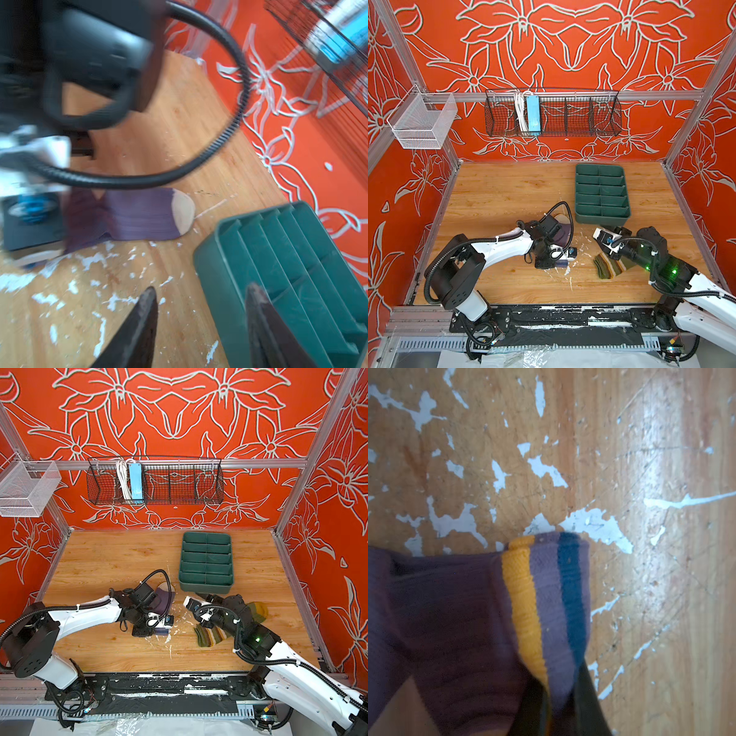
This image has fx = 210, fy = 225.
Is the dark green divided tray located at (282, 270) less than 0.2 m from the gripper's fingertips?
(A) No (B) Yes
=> (A)
